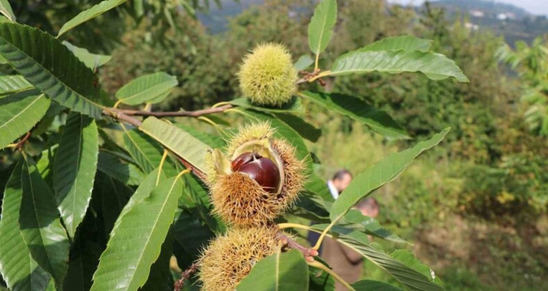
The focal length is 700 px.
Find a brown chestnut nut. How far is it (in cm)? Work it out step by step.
Location: (258, 170)
Edges: (237, 156), (279, 183)
Apparent size = √((279 − 237)² + (183 − 156)²) = 50 px
True size ≈ 3.2 cm
Distance = focal length × true size / apparent size = 700 × 3.2 / 50 = 44.8 cm
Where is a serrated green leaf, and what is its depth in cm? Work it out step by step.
Location: (397, 64)
Edges: (335, 61), (461, 71)
Apparent size = √((461 − 335)² + (71 − 61)²) = 126 px
True size ≈ 9.9 cm
Distance = focal length × true size / apparent size = 700 × 9.9 / 126 = 55.0 cm
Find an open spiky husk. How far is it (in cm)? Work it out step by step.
Location: (245, 190)
Edges: (232, 224), (277, 139)
Apparent size = √((277 − 232)² + (224 − 139)²) = 96 px
True size ≈ 6.2 cm
Distance = focal length × true size / apparent size = 700 × 6.2 / 96 = 45.2 cm
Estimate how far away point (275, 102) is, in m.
0.578
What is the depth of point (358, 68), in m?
0.567
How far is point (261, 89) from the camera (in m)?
0.578
